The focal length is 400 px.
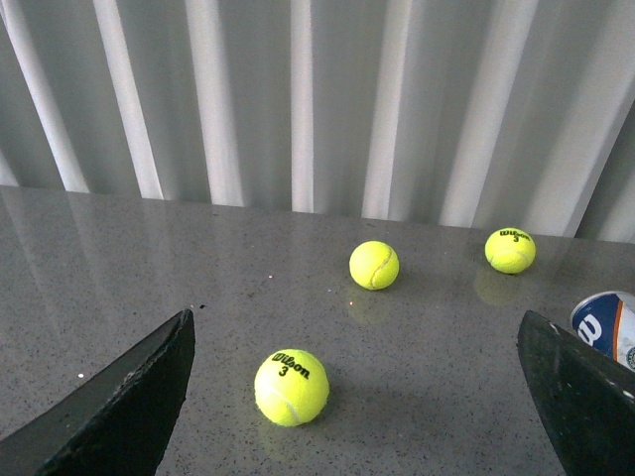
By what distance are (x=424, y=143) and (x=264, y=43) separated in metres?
0.290

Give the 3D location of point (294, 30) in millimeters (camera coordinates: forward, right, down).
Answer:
(561, -33, -305)

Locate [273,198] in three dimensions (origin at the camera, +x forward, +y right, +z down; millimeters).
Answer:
(730, -81, -83)

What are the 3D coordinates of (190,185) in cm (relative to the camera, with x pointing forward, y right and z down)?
(74.5, -23.8, -11.0)

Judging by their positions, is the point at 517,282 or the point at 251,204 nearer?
the point at 517,282

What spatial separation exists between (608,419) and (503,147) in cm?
63.3

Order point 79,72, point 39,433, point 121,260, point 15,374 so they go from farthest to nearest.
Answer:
point 79,72 > point 121,260 > point 15,374 > point 39,433

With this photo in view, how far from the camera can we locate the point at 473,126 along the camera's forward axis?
0.616m

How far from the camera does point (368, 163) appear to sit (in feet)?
2.183

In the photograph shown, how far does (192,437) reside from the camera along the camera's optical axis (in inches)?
13.69

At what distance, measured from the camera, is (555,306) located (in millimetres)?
532

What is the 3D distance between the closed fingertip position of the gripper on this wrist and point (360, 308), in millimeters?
413

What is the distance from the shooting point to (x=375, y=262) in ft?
1.676

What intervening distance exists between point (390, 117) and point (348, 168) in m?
0.108

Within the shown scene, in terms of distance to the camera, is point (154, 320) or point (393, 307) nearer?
point (154, 320)

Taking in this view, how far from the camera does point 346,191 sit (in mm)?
702

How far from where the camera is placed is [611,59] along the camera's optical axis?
543mm

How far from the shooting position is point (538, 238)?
690 millimetres

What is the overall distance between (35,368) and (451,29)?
0.661 meters

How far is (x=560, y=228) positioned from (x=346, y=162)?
38.9 centimetres

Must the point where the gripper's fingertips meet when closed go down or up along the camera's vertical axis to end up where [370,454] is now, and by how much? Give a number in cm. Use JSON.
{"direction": "down", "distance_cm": 16.2}

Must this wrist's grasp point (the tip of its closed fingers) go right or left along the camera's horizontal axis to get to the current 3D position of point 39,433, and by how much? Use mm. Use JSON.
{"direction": "left", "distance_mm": 52}

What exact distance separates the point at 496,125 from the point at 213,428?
1.860 ft

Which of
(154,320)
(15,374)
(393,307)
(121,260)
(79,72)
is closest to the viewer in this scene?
(15,374)

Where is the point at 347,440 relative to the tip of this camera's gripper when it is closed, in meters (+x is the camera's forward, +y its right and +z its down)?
(0.251, 0.018, 0.155)

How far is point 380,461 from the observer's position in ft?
1.108

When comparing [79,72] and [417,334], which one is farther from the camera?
[79,72]
